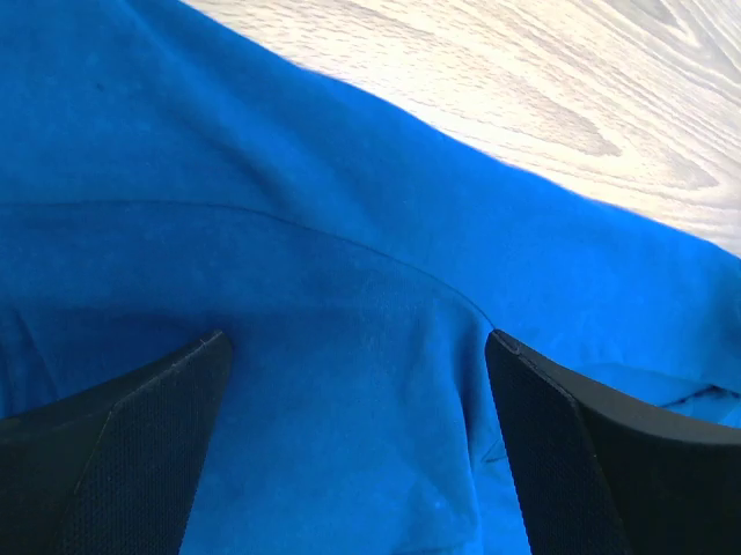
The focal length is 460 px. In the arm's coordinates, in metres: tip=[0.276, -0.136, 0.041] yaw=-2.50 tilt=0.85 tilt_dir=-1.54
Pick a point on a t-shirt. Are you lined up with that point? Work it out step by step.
T-shirt: pixel (197, 184)
Where the gripper would land, going straight down: (319, 321)
Error right in the picture ≈ -0.039 m
Error up in the picture ≈ 0.051 m
Picture right, in the arm's axes = (cos(yaw), sin(yaw)) = (cos(-2.50), sin(-2.50)) = (-0.801, -0.598)
Picture up, in the arm's axes = (-sin(yaw), cos(yaw)) = (0.598, -0.801)
Move = error right × picture right + error up × picture up = -0.039 × (-0.801, -0.598) + 0.051 × (0.598, -0.801) = (0.062, -0.018) m
Goal = tip + move = (0.276, -0.136) + (0.062, -0.018) = (0.338, -0.154) m
Length of the move = √(0.062² + (-0.018)²) = 0.065 m
Lined up (within 0.02 m)? 0.065 ≥ 0.02, so no
